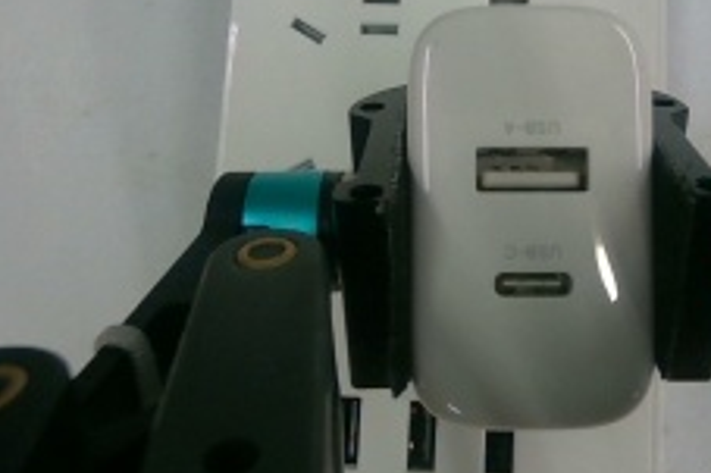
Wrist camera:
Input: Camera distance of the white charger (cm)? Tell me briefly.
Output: About 9.1 cm.
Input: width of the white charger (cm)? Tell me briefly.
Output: Close to 3.1 cm.
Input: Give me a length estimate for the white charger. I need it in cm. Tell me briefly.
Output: Estimated 5.6 cm.
